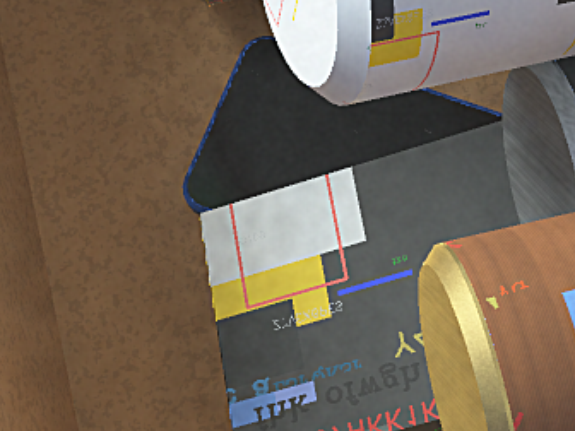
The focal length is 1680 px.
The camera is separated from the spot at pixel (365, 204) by 52.7 cm.
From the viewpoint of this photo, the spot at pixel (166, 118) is 59.6 cm away.
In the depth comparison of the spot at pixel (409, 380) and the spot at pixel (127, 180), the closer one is the spot at pixel (409, 380).
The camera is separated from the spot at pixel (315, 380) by 51.1 cm.
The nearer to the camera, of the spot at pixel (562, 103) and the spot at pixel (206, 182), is the spot at pixel (562, 103).
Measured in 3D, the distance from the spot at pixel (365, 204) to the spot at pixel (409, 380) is 6.0 cm.
